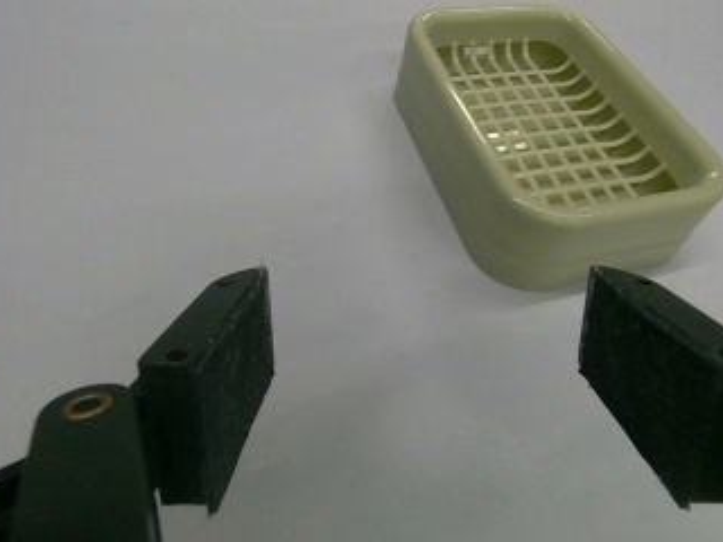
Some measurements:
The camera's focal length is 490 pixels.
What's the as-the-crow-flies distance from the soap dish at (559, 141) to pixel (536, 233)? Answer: about 64mm
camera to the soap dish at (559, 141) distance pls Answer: about 190mm
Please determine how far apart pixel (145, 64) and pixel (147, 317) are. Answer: about 133mm
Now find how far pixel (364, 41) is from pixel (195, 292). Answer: about 162mm
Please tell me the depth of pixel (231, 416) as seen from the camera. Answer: about 77mm
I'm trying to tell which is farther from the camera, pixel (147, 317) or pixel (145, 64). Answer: pixel (145, 64)
